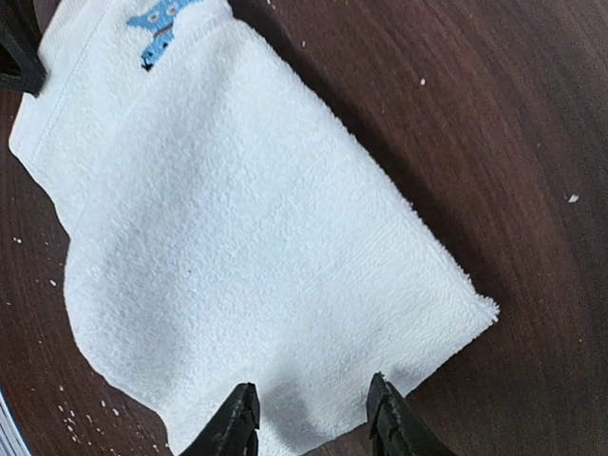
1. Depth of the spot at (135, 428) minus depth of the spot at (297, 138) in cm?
2.9
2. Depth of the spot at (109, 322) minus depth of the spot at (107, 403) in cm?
-3.9
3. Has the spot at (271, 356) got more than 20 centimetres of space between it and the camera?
no
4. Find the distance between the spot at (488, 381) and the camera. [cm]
10.5
